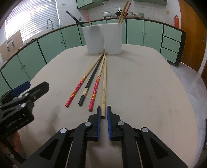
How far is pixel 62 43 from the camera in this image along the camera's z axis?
47.53 inches

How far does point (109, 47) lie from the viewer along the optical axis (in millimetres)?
268

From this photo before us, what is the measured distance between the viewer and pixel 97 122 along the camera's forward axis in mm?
82

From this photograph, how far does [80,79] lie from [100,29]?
0.625 ft

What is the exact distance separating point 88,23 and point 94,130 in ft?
7.281

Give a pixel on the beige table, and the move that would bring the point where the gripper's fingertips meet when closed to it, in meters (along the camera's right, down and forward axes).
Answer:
[142,84], offset (0.083, -0.045, 0.028)

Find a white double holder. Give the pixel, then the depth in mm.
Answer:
(103, 38), 257 mm

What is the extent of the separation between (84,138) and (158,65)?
0.876 ft

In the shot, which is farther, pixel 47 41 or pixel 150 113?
pixel 47 41

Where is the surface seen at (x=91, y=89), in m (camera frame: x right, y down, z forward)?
(-0.024, 0.003, 0.163)

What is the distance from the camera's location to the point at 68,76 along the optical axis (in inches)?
8.23

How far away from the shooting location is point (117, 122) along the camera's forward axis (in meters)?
0.078

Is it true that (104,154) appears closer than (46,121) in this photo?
Yes

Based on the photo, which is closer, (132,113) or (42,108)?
(132,113)

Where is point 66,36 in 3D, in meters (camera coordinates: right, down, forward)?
(-0.738, -1.020, 1.206)

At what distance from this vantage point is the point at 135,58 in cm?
24.3

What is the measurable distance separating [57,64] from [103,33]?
0.226m

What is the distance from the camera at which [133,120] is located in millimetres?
108

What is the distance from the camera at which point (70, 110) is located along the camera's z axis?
0.132m
